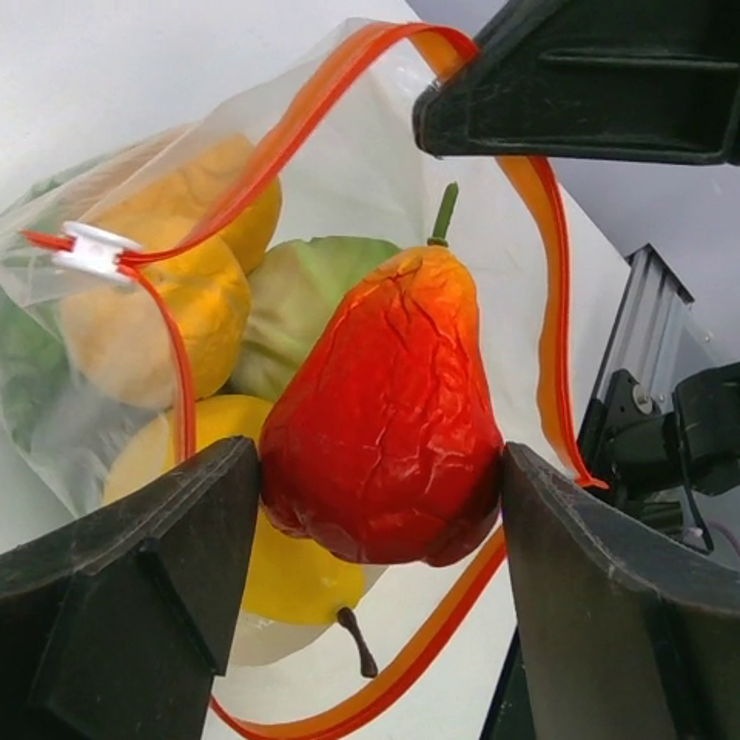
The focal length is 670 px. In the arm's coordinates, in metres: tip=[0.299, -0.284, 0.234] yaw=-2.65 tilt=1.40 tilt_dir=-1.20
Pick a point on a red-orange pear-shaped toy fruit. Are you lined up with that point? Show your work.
Red-orange pear-shaped toy fruit: pixel (381, 438)
Where the gripper would land if lowered vertically: (376, 451)
Gap right in the image ≈ -0.007 m
Gap up in the image ≈ -0.003 m
Image right, in the arm's axes = (cos(yaw), sin(yaw)) = (cos(-2.65), sin(-2.65)) = (-0.882, -0.472)
Image up, in the arm's axes = (-sin(yaw), cos(yaw)) = (0.472, -0.882)
Move = gap right * image right + gap up * image up = -0.007 * (-0.882, -0.472) + (-0.003) * (0.472, -0.882) = (0.005, 0.006) m
New position = tip + move = (0.299, -0.284) + (0.005, 0.006) = (0.304, -0.278) m
Length of the move = sqrt(0.005^2 + 0.006^2) = 0.008 m
Lined up (within 0.02 m)? 0.008 < 0.02, so yes
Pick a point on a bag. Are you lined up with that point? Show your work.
Bag: pixel (91, 432)
Where the gripper would land if lowered vertically: (376, 451)
Gap right in the image ≈ -0.042 m
Gap up in the image ≈ 0.026 m
Image right, in the arm's axes = (cos(yaw), sin(yaw)) = (cos(-2.65), sin(-2.65)) = (-0.882, -0.472)
Image up, in the arm's axes = (-sin(yaw), cos(yaw)) = (0.472, -0.882)
Move = gap right * image right + gap up * image up = -0.042 * (-0.882, -0.472) + 0.026 * (0.472, -0.882) = (0.049, -0.003) m
New position = tip + move = (0.299, -0.284) + (0.049, -0.003) = (0.348, -0.287) m
Length of the move = sqrt(0.049^2 + (-0.003)^2) = 0.049 m
Lined up (within 0.02 m)? 0.049 >= 0.02, so no
